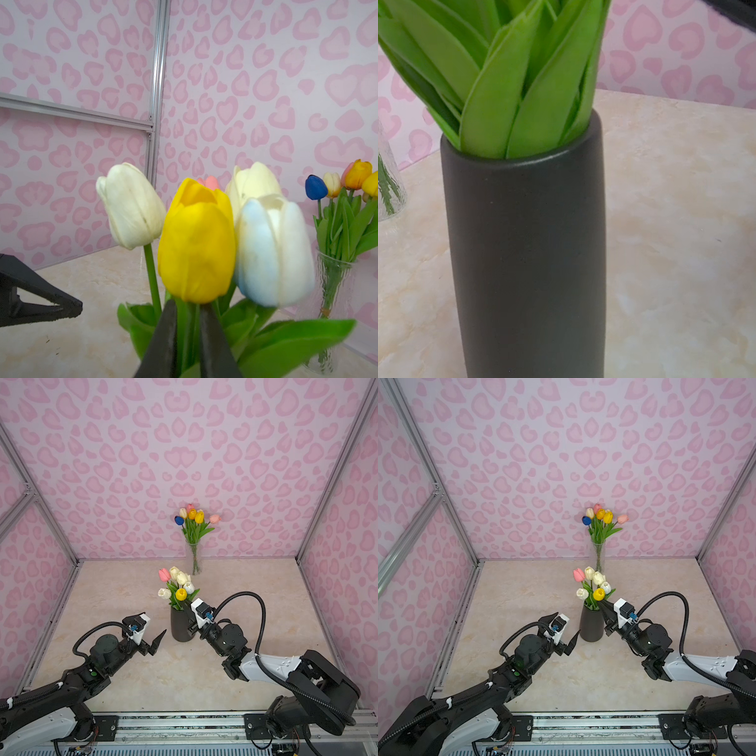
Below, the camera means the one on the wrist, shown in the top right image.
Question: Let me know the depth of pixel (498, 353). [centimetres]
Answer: 16.9 centimetres

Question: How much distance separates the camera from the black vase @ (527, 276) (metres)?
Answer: 0.146 metres

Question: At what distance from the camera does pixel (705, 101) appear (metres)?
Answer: 0.767 metres

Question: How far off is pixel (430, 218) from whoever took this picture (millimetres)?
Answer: 440 millimetres

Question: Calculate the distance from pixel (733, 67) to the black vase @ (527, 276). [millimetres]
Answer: 678 millimetres

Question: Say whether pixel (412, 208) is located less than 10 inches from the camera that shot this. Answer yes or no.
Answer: No

